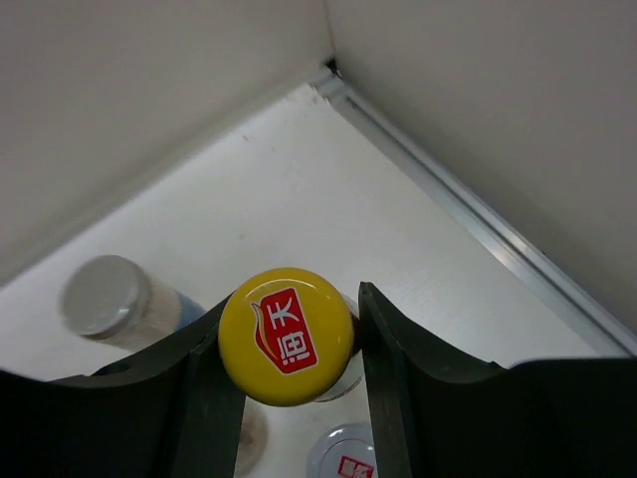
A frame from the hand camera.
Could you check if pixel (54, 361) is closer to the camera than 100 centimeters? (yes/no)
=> Yes
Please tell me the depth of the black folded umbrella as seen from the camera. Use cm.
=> Not in frame
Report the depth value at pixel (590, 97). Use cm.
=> 26.6
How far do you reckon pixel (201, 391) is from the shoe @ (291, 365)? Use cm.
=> No shoe visible
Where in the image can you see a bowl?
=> Not in the image
